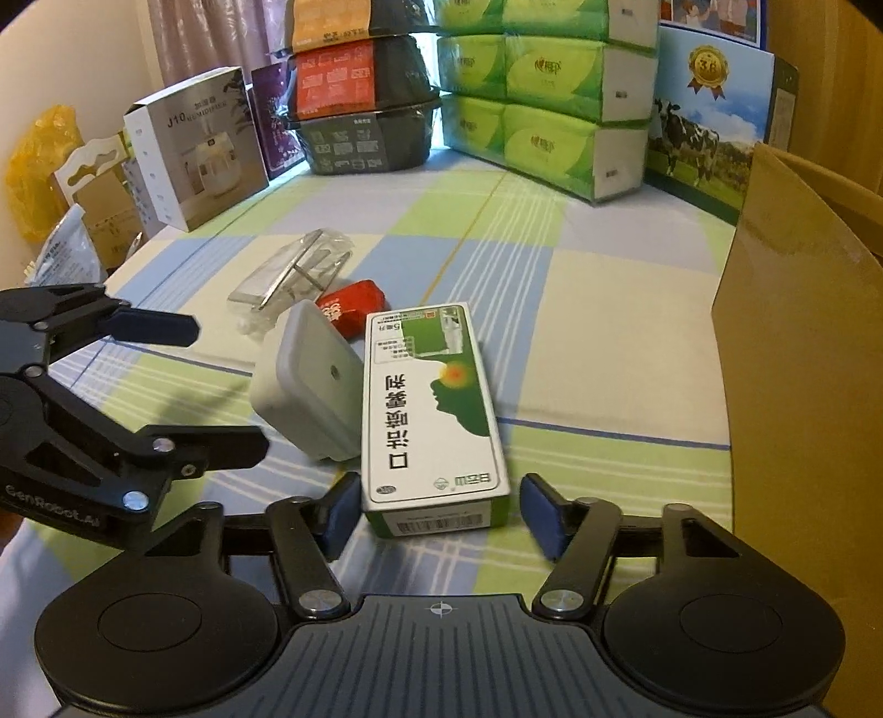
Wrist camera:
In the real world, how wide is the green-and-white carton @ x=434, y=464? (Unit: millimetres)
55
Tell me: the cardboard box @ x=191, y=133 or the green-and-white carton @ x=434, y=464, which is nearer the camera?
green-and-white carton
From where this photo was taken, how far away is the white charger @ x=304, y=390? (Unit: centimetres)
16.3
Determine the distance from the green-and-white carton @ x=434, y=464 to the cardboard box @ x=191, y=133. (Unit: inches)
18.6
